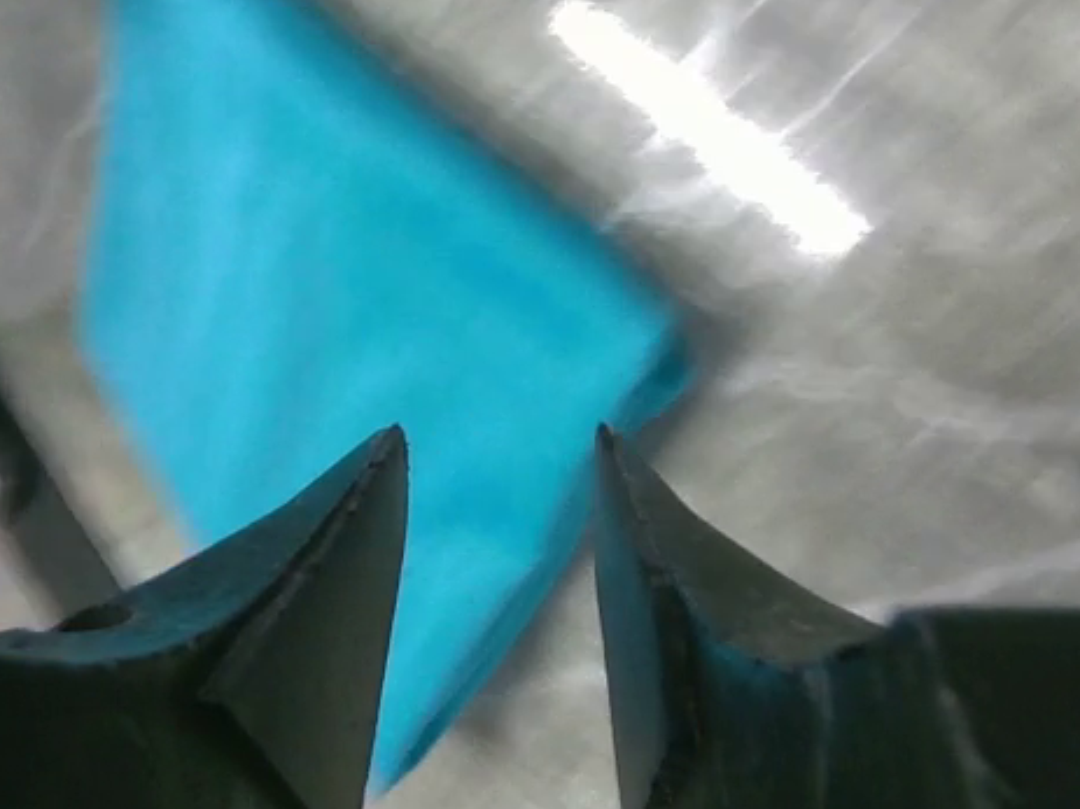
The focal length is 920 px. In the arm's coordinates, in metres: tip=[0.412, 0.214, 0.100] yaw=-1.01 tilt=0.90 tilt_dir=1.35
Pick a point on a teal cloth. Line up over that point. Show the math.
Teal cloth: pixel (320, 271)
Spot straight below the gripper: (738, 349)
Error right in the picture ≈ -0.121 m
Error up in the picture ≈ 0.004 m
Picture right, in the arm's axes = (cos(yaw), sin(yaw)) = (cos(-1.01), sin(-1.01)) = (0.532, -0.847)
Picture up, in the arm's axes = (-sin(yaw), cos(yaw)) = (0.847, 0.532)
Move = error right × picture right + error up × picture up = -0.121 × (0.532, -0.847) + 0.004 × (0.847, 0.532) = (-0.061, 0.105) m
Target = tip + move = (0.412, 0.214) + (-0.061, 0.105) = (0.351, 0.319) m
Length of the move = √((-0.061)² + 0.105²) = 0.121 m
Lined up before the move (within 0.02 m)? 0.121 ≥ 0.02, so no
